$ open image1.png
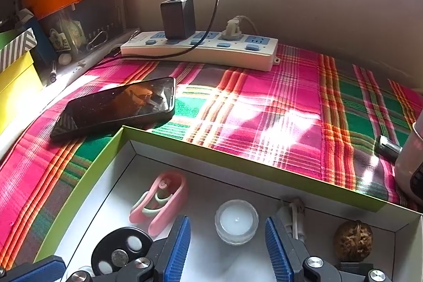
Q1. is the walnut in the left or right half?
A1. Right

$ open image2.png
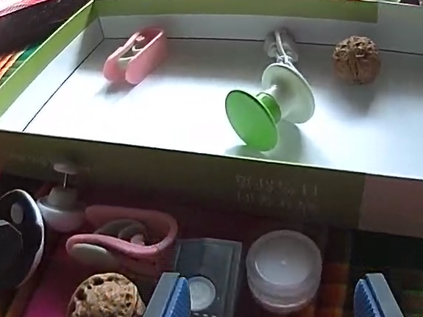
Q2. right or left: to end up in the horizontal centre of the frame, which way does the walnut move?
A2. Left

